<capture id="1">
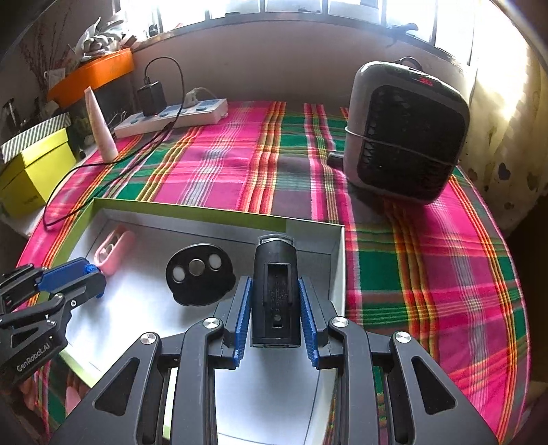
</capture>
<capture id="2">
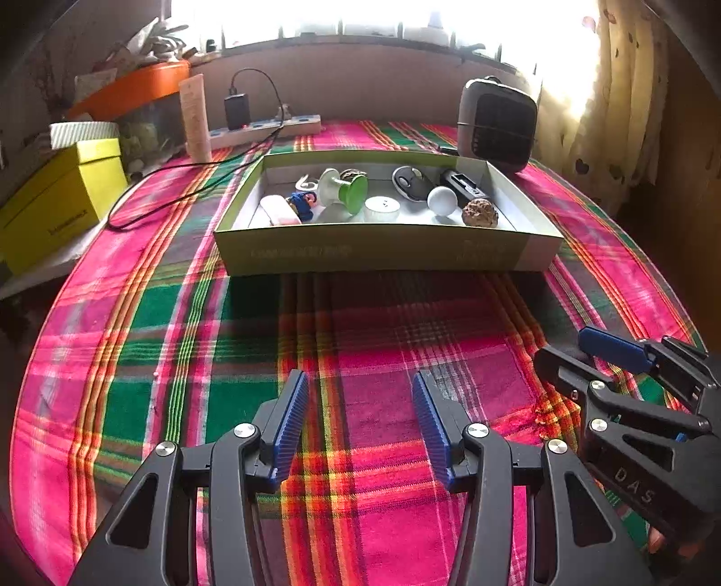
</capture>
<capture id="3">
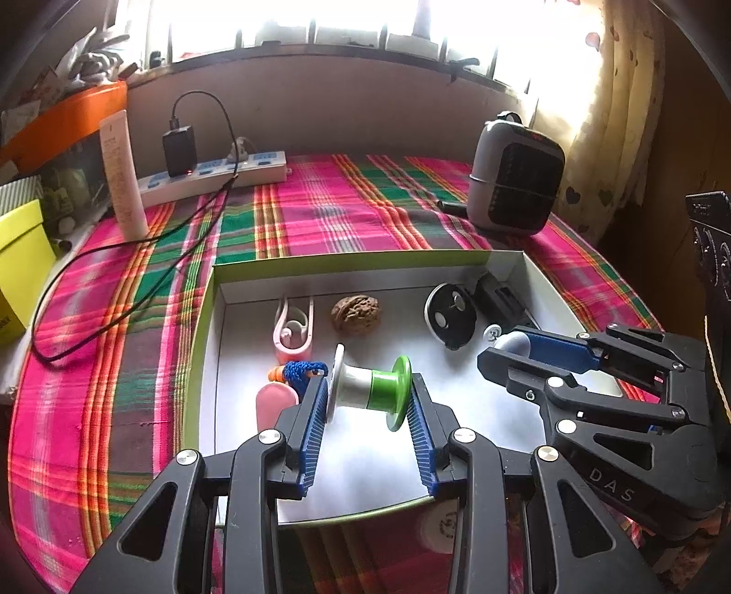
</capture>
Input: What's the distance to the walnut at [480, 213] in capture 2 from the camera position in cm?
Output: It's roughly 19.5cm from the lens.
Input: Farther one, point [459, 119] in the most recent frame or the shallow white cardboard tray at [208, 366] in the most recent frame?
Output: Point [459, 119] in the most recent frame, I'd say.
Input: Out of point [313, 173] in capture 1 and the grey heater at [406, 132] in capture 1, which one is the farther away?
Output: That's point [313, 173] in capture 1.
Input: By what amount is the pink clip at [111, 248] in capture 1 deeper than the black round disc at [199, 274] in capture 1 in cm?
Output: My estimate is 2.3cm.
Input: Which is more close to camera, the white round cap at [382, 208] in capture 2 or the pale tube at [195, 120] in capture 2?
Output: The white round cap is nearer.
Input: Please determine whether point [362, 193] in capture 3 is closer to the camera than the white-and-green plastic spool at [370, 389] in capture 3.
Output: nope
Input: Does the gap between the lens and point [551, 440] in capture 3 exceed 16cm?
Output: nope
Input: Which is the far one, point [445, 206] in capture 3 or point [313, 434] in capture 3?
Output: The farther one is point [445, 206] in capture 3.
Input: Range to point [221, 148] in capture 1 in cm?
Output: The depth is 26.0cm.
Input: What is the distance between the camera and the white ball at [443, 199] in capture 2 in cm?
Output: The depth is 21.3cm.
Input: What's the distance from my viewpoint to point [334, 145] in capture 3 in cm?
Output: 48.5cm, roughly.
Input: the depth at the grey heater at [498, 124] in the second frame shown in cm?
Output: 28.0cm from the camera.
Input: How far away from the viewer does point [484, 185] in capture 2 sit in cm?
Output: It's about 26.5cm away.
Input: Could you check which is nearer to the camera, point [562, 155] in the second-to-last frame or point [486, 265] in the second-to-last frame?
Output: Point [486, 265] in the second-to-last frame, by the look of it.
